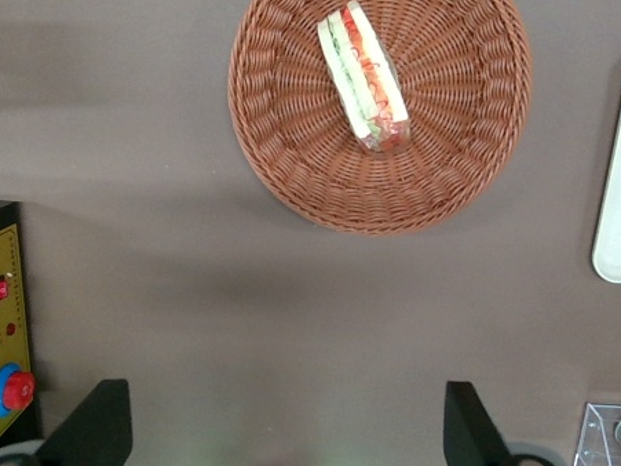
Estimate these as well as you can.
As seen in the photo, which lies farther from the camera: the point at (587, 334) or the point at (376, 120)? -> Probably the point at (587, 334).
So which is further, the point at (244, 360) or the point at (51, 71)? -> The point at (244, 360) is the more distant one.
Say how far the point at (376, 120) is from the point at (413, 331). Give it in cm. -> Close to 30.0 cm.
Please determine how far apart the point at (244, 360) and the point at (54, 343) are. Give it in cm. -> Best guess: 23.6 cm.
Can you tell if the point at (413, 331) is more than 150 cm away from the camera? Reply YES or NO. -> NO
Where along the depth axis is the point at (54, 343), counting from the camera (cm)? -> 67.5 cm.
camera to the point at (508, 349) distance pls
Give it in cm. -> 64.7 cm from the camera.
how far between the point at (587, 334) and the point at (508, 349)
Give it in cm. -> It's about 9.6 cm.
